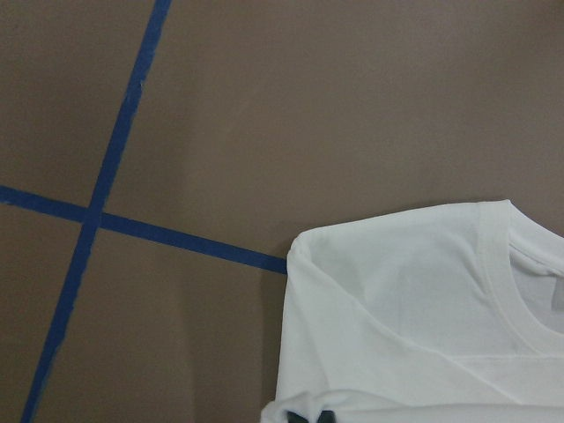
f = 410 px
Depth-wise, the surface at (142, 220) or the surface at (533, 372): which comes first?

That's the surface at (142, 220).

Give me the depth of the surface at (352, 79). (in centimeters)

I'd estimate 30.4 centimeters.

Compare the depth of the surface at (91, 116) and the surface at (511, 193); which is closer to the camera?

The surface at (91, 116) is closer.

